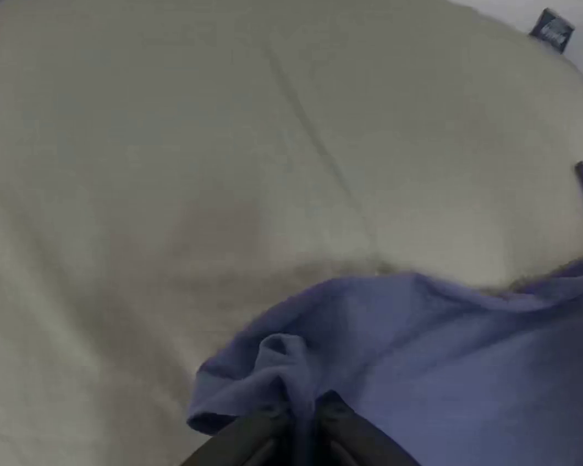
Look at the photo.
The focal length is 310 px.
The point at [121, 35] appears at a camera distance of 28 cm.
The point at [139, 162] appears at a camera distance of 19 cm.
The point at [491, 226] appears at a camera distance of 21 cm.
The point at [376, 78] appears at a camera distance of 28 cm.
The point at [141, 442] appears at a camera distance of 12 cm.
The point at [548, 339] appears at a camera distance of 17 cm.
